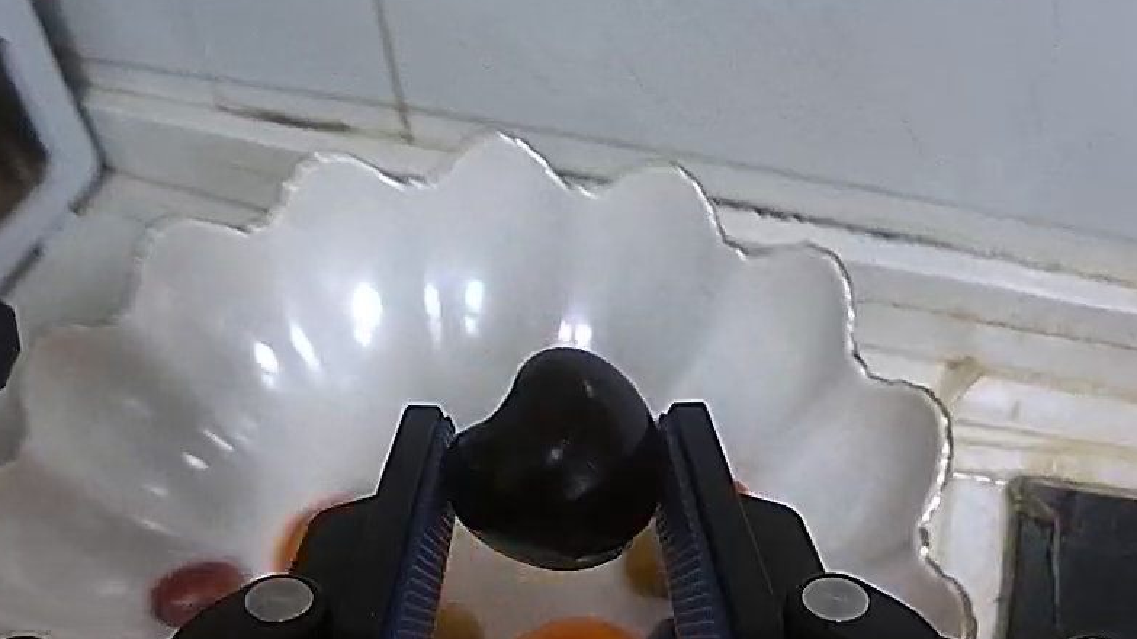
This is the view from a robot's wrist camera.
object width the dark plum - 28 millimetres
the dark plum z-depth - 106 millimetres
